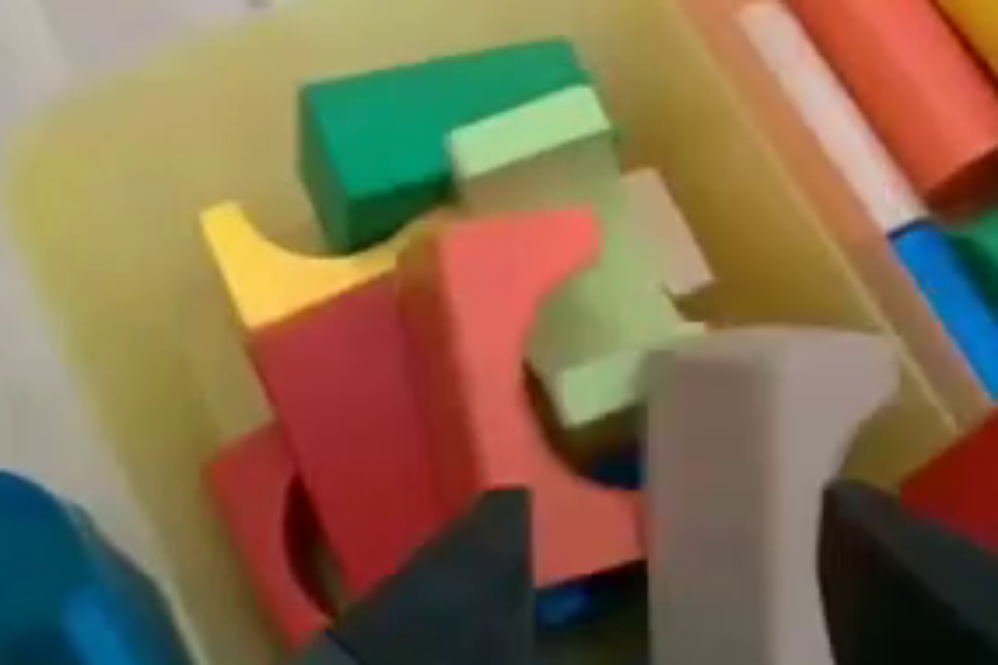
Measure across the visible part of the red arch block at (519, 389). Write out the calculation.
True size: about 6.0 cm
Edge pixels: (494, 219), (549, 583)
Apparent size = sqrt((549 - 494)^2 + (583 - 219)^2) = 368 px
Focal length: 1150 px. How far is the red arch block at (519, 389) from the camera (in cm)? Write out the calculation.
Depth = focal length * true size / apparent size = 1150 * 6.0 / 368 = 18.8 cm
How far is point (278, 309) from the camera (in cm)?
22.5
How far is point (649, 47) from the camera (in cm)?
23.2
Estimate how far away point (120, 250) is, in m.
0.23
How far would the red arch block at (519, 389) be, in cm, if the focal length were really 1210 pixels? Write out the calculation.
Depth = focal length * true size / apparent size = 1210 * 6.0 / 368 = 19.7 cm
